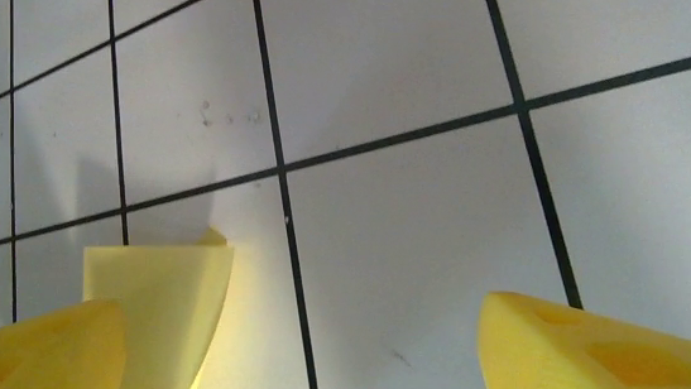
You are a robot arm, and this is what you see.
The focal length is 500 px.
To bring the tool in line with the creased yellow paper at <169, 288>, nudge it left.
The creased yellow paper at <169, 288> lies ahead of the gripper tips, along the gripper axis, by 4.4 in.
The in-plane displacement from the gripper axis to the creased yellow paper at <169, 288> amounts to 2.3 in left and 3.8 in down.
